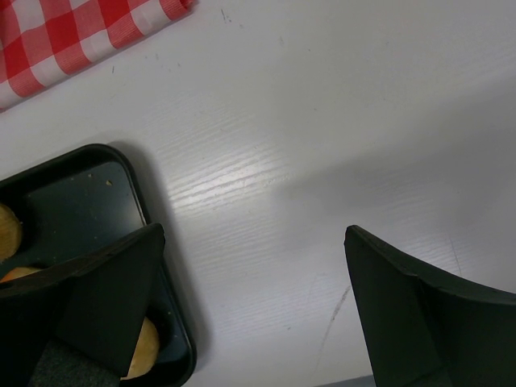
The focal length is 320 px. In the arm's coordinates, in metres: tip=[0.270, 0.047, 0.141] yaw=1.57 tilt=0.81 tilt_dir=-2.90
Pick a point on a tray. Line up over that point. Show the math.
Tray: pixel (77, 201)
Going straight down, the gripper lands at: (294, 200)
Offset right in the picture ≈ -0.217 m
Offset up in the picture ≈ -0.008 m
Picture right, in the arm's axes = (cos(yaw), sin(yaw)) = (cos(1.57), sin(1.57)) = (0.001, 1.000)
Picture up, in the arm's axes = (-sin(yaw), cos(yaw)) = (-1.000, 0.001)
Move = offset right × picture right + offset up × picture up = -0.217 × (0.001, 1.000) + (-0.008) × (-1.000, 0.001) = (0.008, -0.217) m
Goal = tip + move = (0.270, 0.047) + (0.008, -0.217) = (0.278, -0.170) m
Length of the move = √(0.008² + (-0.217)²) = 0.217 m
Lined up before moving (within 0.02 m)? 0.217 ≥ 0.02, so no
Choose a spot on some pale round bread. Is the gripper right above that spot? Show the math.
Pale round bread: pixel (10, 225)
Going straight down, the gripper lands at: (294, 200)
Offset right in the picture ≈ -0.281 m
Offset up in the picture ≈ -0.031 m
Picture right, in the arm's axes = (cos(yaw), sin(yaw)) = (cos(1.57), sin(1.57)) = (0.001, 1.000)
Picture up, in the arm's axes = (-sin(yaw), cos(yaw)) = (-1.000, 0.001)
Move = offset right × picture right + offset up × picture up = -0.281 × (0.001, 1.000) + (-0.031) × (-1.000, 0.001) = (0.031, -0.281) m
Goal = tip + move = (0.270, 0.047) + (0.031, -0.281) = (0.301, -0.234) m
Length of the move = √(0.031² + (-0.281)²) = 0.283 m
Lined up (within 0.02 m)? 0.283 ≥ 0.02, so no
